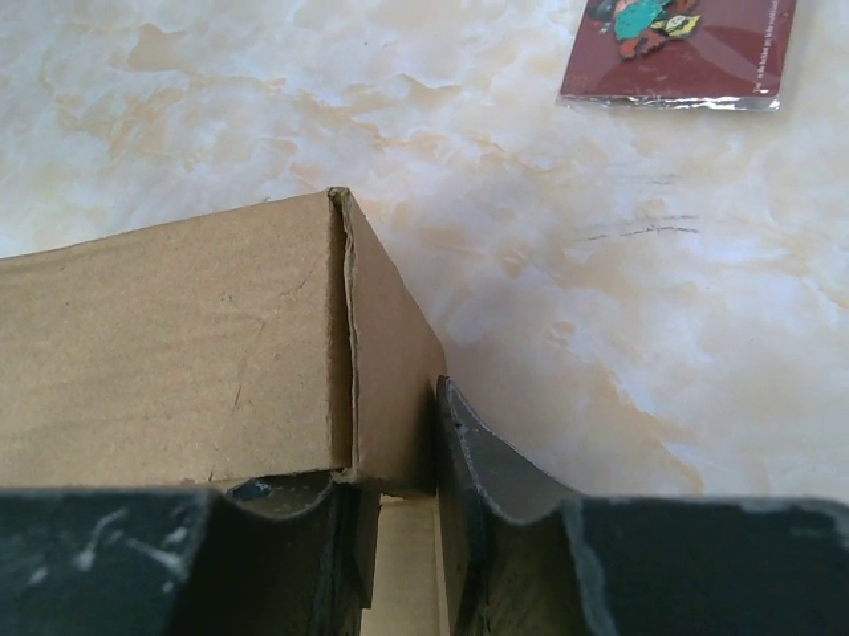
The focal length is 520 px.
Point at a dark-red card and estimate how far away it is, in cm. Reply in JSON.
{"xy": [679, 53], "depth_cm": 17.8}
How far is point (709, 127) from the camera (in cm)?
17.8
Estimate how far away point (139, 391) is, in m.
0.090
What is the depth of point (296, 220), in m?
0.094
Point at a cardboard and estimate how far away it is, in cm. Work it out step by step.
Pixel: (252, 341)
Endpoints: (222, 213), (222, 480)
Span in the image = 480 - 213 = 267 px
Physical span ≈ 4.9 cm
Distance = focal length * physical span / span in the image = 520 * 4.9 / 267 = 9.5 cm
